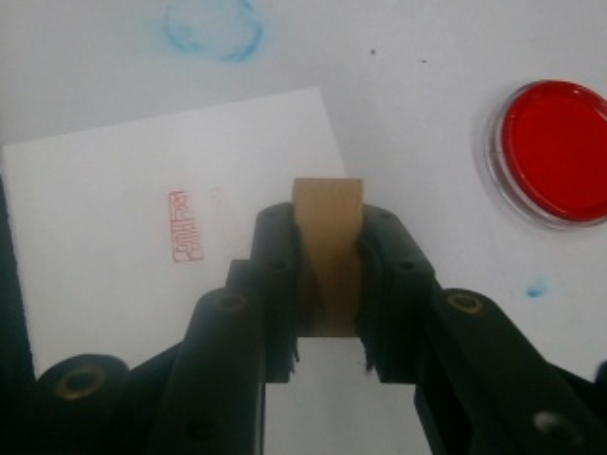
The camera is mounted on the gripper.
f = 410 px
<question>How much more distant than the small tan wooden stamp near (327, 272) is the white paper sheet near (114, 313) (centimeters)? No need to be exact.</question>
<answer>approx. 7 centimetres</answer>
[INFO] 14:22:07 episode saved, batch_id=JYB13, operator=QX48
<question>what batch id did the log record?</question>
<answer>Batch ID JYB13</answer>
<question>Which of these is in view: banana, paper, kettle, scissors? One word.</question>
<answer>Paper</answer>
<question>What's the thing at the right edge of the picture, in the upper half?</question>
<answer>It's a round, shallow clear container with a bright red top or contents, like an ink pad.</answer>
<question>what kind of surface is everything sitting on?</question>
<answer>A white surface with blue smudges</answer>
